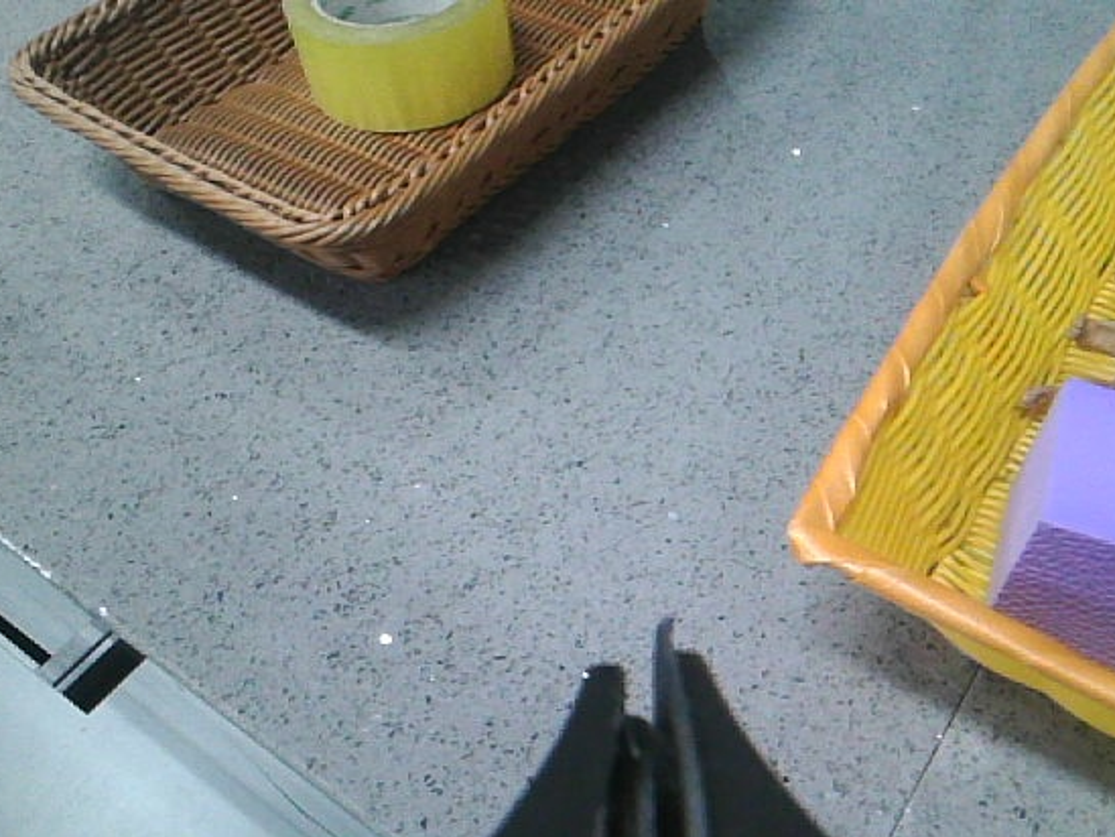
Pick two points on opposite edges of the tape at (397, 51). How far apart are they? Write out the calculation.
Real span ≈ 10.5 cm
Opposite edges: (301, 66), (512, 66)
Span in the image = 512 - 301 = 211 px
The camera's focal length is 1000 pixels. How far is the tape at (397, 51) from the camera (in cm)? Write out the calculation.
Depth = focal length × real span / span in the image = 1000 × 10.5 / 211 = 49.8 cm
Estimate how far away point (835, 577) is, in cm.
35.6
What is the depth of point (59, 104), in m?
0.452
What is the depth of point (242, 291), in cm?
46.9
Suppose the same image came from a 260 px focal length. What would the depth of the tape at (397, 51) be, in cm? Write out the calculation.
Depth = focal length × real span / span in the image = 260 × 10.5 / 211 = 12.9 cm
